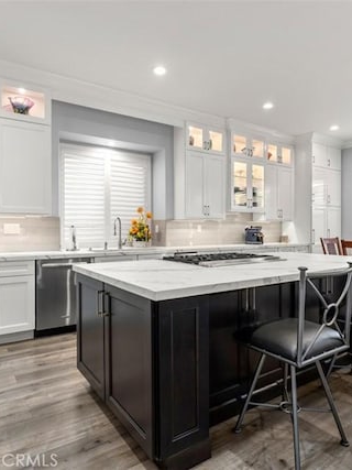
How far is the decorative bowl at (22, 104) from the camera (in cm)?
376.4
